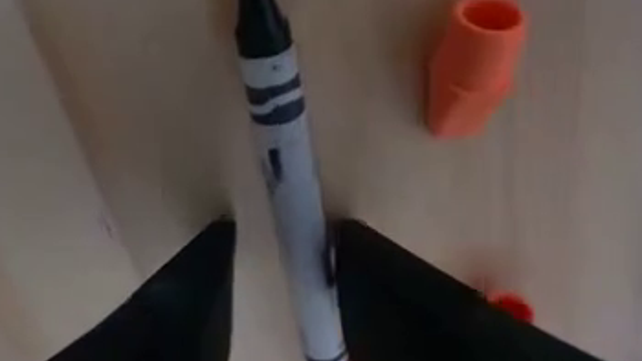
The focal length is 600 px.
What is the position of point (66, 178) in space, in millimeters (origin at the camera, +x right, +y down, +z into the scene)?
(-40, 0, 88)

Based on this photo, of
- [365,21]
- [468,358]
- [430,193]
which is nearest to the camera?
[468,358]

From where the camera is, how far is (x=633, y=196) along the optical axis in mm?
115

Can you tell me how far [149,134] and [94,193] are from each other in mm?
14

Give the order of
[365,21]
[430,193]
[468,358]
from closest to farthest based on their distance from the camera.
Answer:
[468,358] → [365,21] → [430,193]

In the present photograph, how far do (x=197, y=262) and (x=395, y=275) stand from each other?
2.7 cm

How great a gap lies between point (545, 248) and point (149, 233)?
72 mm

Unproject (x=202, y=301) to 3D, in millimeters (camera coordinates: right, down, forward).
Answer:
(-14, 14, 71)

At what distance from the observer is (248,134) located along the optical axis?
0.297 ft

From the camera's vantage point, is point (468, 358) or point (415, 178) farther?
point (415, 178)

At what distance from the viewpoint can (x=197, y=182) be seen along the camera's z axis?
0.094m

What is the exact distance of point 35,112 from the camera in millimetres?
81

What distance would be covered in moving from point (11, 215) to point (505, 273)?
0.090 metres

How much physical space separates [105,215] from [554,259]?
8.3cm

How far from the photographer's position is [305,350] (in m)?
0.118

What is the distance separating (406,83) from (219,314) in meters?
0.043

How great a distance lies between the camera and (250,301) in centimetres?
11.1

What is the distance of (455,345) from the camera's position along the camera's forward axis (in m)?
0.065

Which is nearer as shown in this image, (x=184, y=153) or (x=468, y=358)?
(x=468, y=358)

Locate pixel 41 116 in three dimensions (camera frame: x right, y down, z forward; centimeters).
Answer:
(-4.1, -0.9, 8.1)

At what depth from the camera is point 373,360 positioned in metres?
0.086

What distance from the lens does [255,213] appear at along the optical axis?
10.0 centimetres

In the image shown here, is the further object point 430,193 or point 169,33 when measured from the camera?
point 430,193
